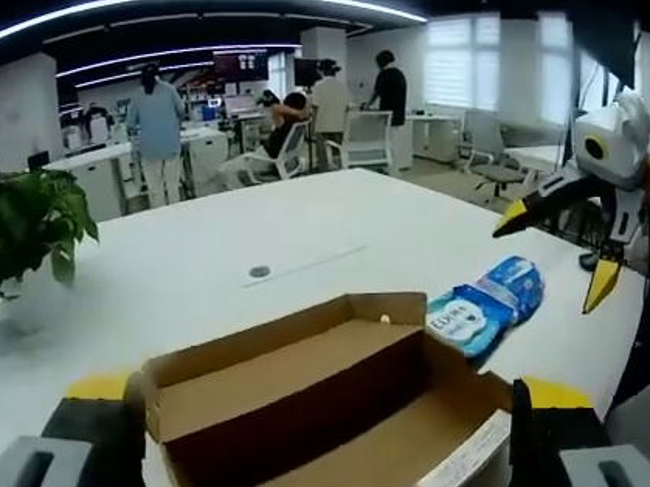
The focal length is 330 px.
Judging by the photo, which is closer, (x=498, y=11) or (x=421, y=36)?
(x=498, y=11)

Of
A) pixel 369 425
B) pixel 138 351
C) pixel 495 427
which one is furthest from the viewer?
pixel 138 351

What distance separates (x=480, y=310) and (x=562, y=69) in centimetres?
450.4

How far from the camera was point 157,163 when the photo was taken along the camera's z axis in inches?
98.15

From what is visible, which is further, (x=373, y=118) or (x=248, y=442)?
(x=373, y=118)

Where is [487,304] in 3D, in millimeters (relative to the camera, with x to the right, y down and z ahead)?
(249, 96, 453)

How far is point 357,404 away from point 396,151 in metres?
3.882

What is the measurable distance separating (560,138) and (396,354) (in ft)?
14.451

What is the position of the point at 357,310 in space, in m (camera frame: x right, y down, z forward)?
(0.046, 0.097, 0.461)

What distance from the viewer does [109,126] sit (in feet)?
13.655

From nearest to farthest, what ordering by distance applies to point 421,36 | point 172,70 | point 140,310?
point 140,310, point 421,36, point 172,70

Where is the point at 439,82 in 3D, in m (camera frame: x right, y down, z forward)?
(1.884, -2.620, 4.662)

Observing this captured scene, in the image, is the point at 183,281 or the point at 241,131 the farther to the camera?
the point at 241,131

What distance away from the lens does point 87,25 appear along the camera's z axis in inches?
114.60

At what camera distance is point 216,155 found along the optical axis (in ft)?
9.729

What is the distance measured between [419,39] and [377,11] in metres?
0.879

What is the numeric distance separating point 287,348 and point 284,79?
6.277 meters

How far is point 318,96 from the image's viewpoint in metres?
2.884

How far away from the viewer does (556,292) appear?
0.507 meters

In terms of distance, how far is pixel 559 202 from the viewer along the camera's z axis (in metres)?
0.273

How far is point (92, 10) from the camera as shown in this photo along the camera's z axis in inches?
103.41

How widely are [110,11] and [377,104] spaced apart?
393.1cm

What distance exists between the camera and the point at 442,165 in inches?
173.15
